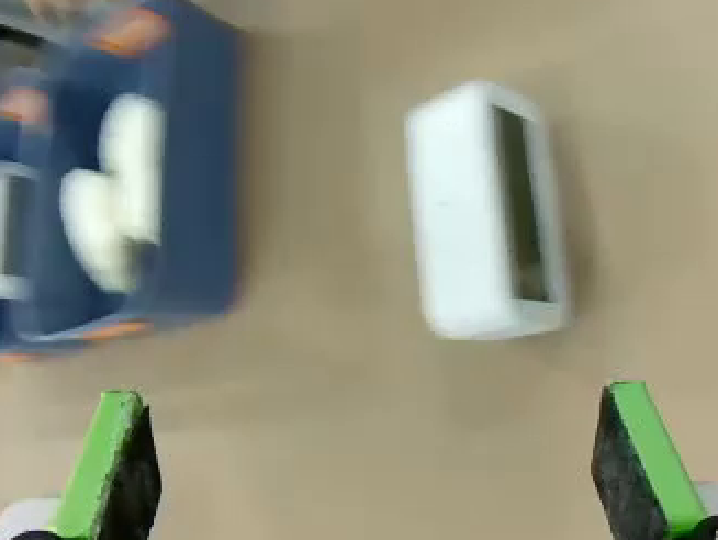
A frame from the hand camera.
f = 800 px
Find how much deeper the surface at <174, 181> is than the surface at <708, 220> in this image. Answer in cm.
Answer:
18
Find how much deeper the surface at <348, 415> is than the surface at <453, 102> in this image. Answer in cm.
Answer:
11
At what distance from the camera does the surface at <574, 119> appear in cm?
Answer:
45
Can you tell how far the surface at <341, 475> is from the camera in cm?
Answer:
53
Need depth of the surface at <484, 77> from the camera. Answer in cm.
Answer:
49
